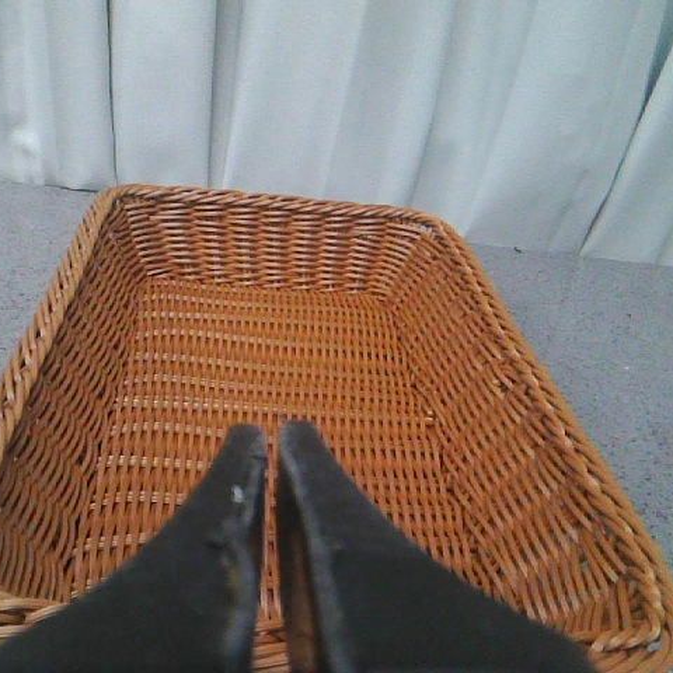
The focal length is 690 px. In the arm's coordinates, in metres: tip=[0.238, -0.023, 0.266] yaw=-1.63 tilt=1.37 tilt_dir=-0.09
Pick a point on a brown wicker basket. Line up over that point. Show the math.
Brown wicker basket: pixel (283, 380)
Going straight down, the gripper lands: below the picture
Error right in the picture ≈ 0.037 m
Error up in the picture ≈ 0.228 m
Picture right, in the arm's axes = (cos(yaw), sin(yaw)) = (cos(-1.63), sin(-1.63)) = (-0.059, -0.998)
Picture up, in the arm's axes = (-sin(yaw), cos(yaw)) = (0.998, -0.059)
Move = error right × picture right + error up × picture up = 0.037 × (-0.059, -0.998) + 0.228 × (0.998, -0.059) = (0.225, -0.050) m
New position = tip + move = (0.238, -0.023) + (0.225, -0.050) = (0.463, -0.073) m
Distance to move = √(0.225² + (-0.050)²) = 0.230 m
Lined up before moving (within 0.02 m)? 0.230 ≥ 0.02, so no
